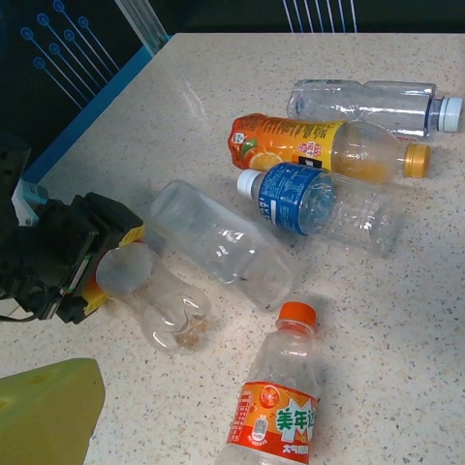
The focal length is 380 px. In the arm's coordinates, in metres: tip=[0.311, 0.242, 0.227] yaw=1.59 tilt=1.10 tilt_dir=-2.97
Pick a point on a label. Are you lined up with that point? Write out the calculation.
Label: at (274, 416)
Going straight down, the gripper lands at: (379, 459)
Gap right in the image ≈ -0.058 m
Gap up in the image ≈ 0.022 m
Image right, in the arm's axes = (cos(yaw), sin(yaw)) = (cos(1.59), sin(1.59)) = (-0.019, 1.000)
Image up, in the arm's axes = (-sin(yaw), cos(yaw)) = (-1.000, -0.019)
Move = gap right · image right + gap up · image up = -0.058 · (-0.019, 1.000) + 0.022 · (-1.000, -0.019) = (-0.021, -0.058) m
Goal = tip + move = (0.311, 0.242) + (-0.021, -0.058) = (0.290, 0.184) m
Length of the move = √((-0.021)² + (-0.058)²) = 0.062 m
Lined up (within 0.02 m)? 0.062 ≥ 0.02, so no
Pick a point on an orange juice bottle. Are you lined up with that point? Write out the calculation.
Orange juice bottle: at (356, 149)
Going straight down, the gripper lands at: (379, 459)
Gap right in the image ≈ 0.022 m (measured in the arm's xy plane; from this camera angle, the point appears left of the landing spot)
Gap up in the image ≈ 0.243 m
Image right, in the arm's axes = (cos(yaw), sin(yaw)) = (cos(1.59), sin(1.59)) = (-0.019, 1.000)
Image up, in the arm's axes = (-sin(yaw), cos(yaw)) = (-1.000, -0.019)
Move = gap right · image right + gap up · image up = 0.022 · (-0.019, 1.000) + 0.243 · (-1.000, -0.019) = (-0.243, 0.017) m
Goal = tip + move = (0.311, 0.242) + (-0.243, 0.017) = (0.068, 0.259) m
Length of the move = √((-0.243)² + 0.017²) = 0.244 m
Lined up (within 0.02 m)? 0.244 ≥ 0.02, so no
